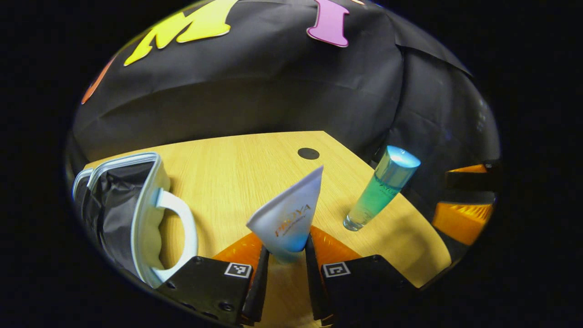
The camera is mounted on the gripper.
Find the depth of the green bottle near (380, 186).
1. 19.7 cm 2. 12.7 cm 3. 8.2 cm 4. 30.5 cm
2
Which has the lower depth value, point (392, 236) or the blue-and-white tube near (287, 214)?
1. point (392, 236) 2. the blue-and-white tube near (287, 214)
2
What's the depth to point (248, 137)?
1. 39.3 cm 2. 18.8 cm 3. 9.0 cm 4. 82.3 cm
1
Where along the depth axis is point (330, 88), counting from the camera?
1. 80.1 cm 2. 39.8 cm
2
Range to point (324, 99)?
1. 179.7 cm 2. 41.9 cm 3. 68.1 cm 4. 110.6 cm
2
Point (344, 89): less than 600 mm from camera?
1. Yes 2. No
1
